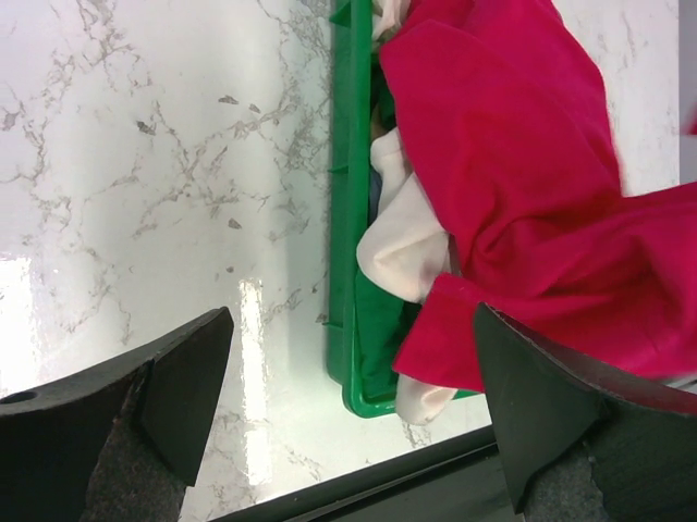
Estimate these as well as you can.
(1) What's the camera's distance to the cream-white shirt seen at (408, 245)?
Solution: approximately 26.6 cm
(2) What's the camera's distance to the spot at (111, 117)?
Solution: approximately 27.3 cm
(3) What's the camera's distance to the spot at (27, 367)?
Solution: approximately 25.1 cm
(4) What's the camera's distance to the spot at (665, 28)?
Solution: approximately 67.6 cm
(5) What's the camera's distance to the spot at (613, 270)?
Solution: approximately 22.7 cm
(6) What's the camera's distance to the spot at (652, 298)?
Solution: approximately 21.6 cm
